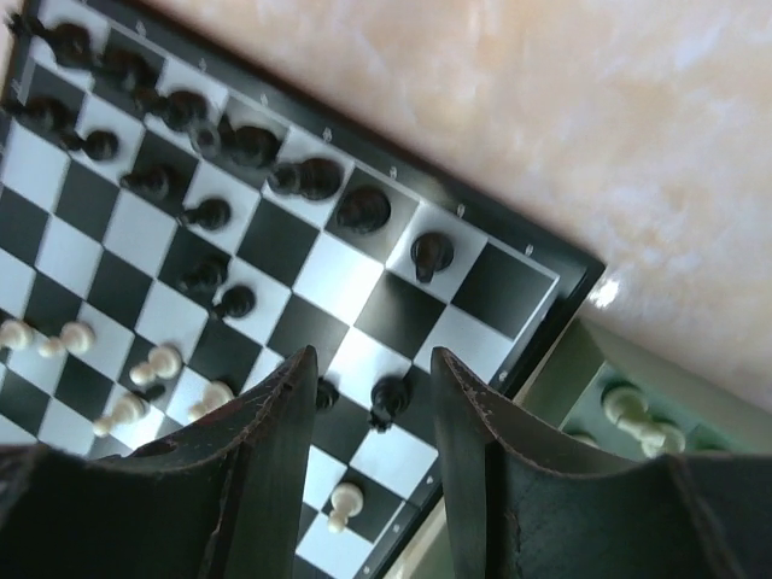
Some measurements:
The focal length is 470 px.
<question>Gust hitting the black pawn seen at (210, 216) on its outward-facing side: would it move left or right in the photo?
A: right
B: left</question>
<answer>A</answer>
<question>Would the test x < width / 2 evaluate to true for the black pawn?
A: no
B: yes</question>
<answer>B</answer>
